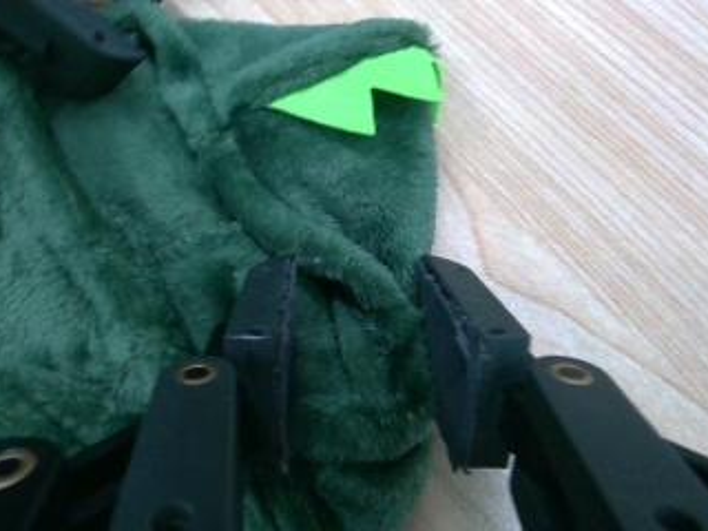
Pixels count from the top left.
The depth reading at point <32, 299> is 0.082 m.
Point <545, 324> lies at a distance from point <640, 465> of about 0.063 m.
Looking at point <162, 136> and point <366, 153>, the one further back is point <162, 136>.
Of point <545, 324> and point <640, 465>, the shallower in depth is point <640, 465>.
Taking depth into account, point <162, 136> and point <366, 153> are 0.058 m apart.
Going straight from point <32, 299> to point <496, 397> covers 0.080 m.
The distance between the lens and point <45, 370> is 0.075 m.
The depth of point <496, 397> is 0.071 m.
